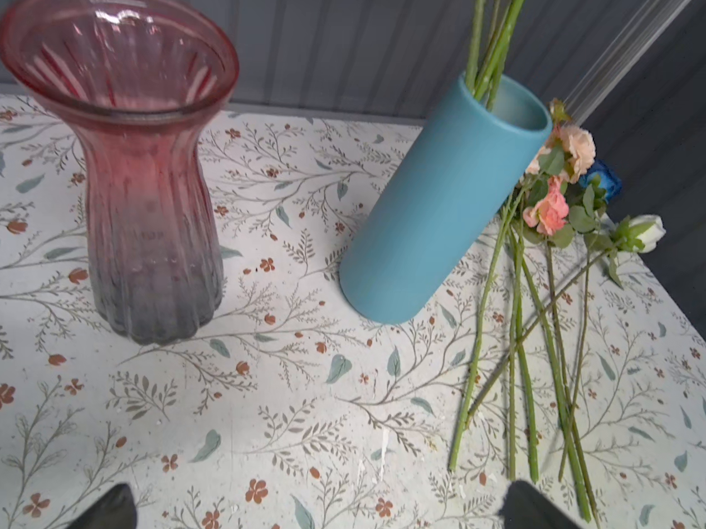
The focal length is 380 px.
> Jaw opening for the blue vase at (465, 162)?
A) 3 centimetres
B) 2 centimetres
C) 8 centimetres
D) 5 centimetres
C
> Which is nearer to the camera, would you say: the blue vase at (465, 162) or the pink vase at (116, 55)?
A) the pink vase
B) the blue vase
A
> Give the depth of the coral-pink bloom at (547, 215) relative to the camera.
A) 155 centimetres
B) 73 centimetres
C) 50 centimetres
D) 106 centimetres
C
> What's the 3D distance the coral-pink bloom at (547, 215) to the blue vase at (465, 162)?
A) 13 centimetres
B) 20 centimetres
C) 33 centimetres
C
